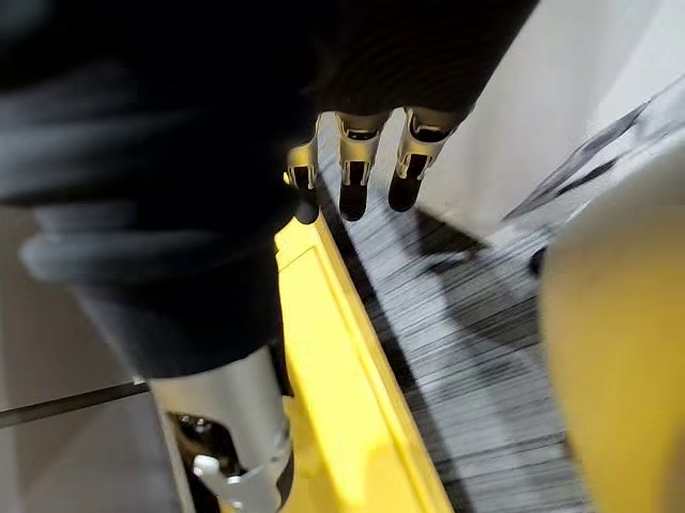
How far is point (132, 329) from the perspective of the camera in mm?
58

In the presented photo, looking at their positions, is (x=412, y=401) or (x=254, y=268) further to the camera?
(x=412, y=401)

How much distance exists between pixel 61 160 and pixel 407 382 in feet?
2.098

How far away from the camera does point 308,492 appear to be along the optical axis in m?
0.483

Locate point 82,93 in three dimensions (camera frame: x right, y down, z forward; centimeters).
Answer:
(-3.1, -2.2, 4.0)

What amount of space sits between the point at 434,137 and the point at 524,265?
458 millimetres

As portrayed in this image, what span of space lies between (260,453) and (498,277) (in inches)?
20.30

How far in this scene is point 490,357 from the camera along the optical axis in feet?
1.729

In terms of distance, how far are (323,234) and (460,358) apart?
315 millimetres

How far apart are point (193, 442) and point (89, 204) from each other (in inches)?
2.18

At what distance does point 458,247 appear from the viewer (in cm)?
54.6

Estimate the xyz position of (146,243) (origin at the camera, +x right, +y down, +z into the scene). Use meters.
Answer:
(-0.028, -0.004, 0.050)

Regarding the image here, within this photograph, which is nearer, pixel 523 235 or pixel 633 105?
pixel 633 105

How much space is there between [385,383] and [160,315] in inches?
17.42

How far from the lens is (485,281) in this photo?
1.711 feet

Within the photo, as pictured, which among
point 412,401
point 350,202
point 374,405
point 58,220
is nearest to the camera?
point 58,220

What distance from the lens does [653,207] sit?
2.99 inches

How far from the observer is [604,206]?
9.0cm

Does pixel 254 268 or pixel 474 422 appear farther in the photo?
pixel 474 422

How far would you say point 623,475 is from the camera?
0.074 m

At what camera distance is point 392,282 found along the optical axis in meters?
0.614

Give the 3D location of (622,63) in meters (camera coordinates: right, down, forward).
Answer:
(0.131, -0.093, 0.143)

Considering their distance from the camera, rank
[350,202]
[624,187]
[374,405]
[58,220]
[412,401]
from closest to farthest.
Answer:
[58,220], [624,187], [350,202], [374,405], [412,401]
